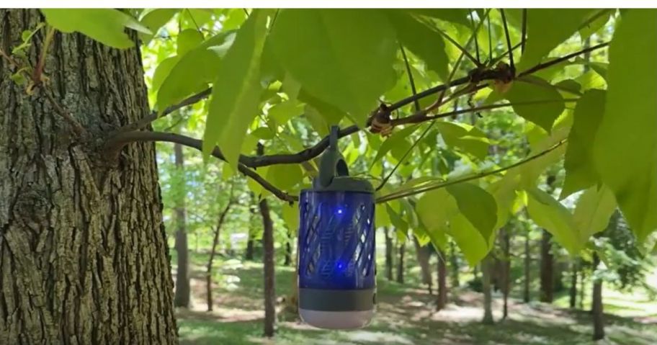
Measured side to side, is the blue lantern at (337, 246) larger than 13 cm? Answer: No.
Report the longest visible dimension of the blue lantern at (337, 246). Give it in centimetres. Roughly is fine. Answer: 20
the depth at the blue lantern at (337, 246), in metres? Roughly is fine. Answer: 0.99
